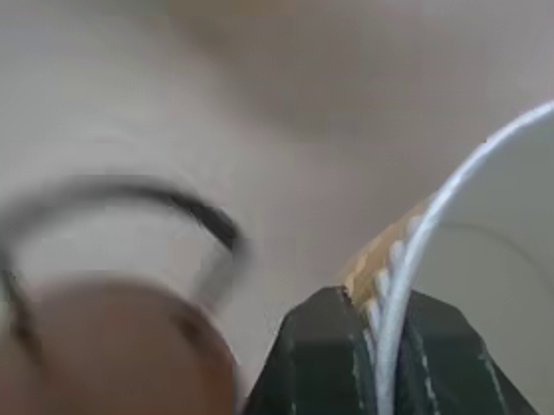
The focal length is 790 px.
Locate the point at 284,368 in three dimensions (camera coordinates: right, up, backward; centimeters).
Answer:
(0.1, -1.4, -6.9)

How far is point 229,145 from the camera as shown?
34.0cm

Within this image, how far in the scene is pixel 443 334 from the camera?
0.238 ft

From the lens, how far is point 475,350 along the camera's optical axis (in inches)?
2.78

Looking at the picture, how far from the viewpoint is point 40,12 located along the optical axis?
34.6 centimetres

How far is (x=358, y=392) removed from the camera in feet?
0.219

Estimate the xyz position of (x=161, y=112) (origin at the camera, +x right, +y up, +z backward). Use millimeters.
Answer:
(-49, 40, -339)

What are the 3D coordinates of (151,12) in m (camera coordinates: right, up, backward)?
(-0.056, 0.087, -0.356)

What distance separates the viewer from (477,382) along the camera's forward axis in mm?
67

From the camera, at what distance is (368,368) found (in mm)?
71

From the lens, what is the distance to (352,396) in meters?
0.066

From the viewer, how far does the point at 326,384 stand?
0.068 m
